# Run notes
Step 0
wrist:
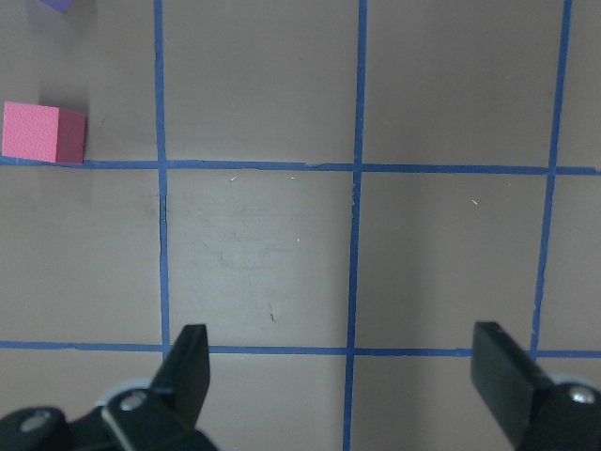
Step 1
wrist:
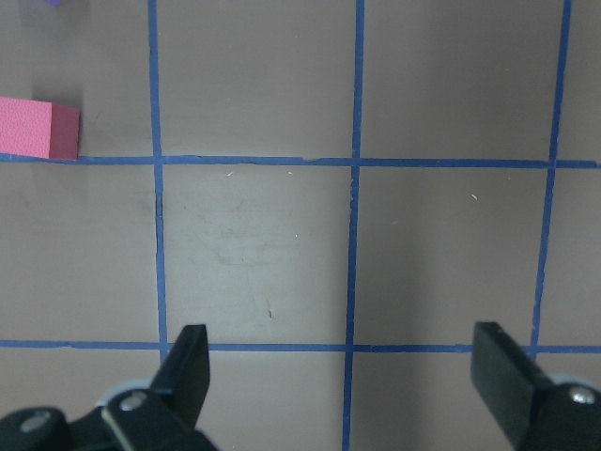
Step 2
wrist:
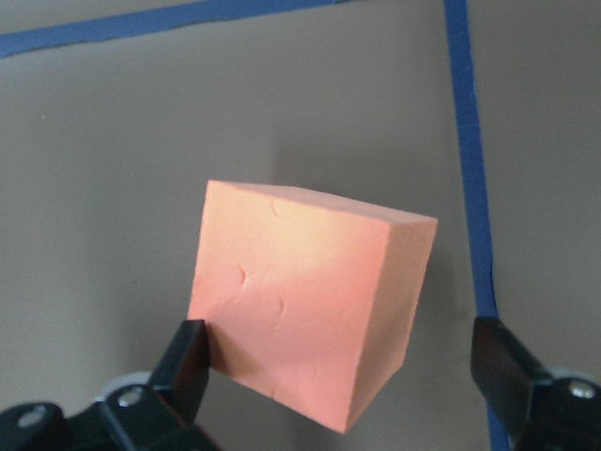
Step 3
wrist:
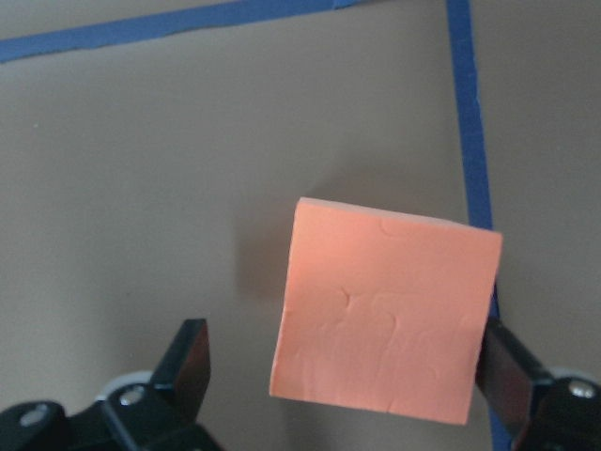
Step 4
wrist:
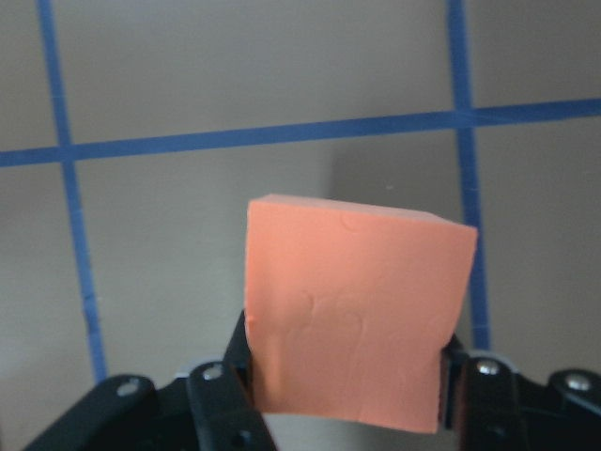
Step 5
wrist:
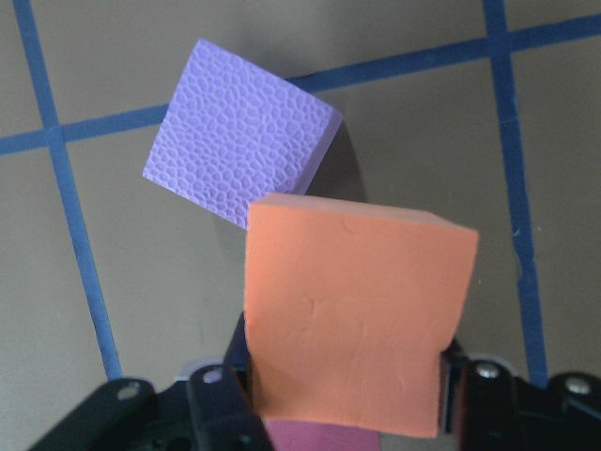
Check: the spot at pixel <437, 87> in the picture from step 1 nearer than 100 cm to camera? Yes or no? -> yes
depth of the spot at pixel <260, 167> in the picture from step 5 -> 16.8 cm
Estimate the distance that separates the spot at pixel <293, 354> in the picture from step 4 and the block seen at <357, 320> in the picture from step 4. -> 2.3 cm
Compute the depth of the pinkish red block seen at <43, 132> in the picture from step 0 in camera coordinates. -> 47.2 cm
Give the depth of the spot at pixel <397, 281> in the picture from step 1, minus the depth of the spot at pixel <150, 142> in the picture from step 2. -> 36.3 cm
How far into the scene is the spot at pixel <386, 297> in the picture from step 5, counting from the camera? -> 12.4 cm
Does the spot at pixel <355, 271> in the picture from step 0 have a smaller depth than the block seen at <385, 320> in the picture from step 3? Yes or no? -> no
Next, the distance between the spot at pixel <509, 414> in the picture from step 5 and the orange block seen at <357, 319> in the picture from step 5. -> 4.8 cm
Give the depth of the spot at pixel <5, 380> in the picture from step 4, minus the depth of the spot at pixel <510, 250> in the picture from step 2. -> 12.0 cm
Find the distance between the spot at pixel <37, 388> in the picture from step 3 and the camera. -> 20.0 cm
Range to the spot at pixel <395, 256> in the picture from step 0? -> 55.6 cm
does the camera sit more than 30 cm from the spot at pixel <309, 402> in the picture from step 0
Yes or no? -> yes
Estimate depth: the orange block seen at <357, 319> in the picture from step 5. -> 12.6 cm
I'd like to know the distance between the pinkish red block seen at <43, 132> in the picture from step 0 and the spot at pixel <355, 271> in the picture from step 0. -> 39.0 cm
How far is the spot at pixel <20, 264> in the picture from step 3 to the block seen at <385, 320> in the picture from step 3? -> 16.4 cm
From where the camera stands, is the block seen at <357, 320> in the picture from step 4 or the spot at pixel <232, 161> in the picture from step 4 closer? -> the block seen at <357, 320> in the picture from step 4
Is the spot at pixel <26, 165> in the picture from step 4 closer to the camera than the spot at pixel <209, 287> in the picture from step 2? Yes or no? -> no
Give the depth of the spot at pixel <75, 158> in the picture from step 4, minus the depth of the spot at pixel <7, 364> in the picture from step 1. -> -28.1 cm
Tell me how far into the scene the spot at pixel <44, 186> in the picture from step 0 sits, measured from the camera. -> 54.0 cm
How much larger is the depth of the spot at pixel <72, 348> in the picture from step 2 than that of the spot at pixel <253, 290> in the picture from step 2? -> 6.9 cm
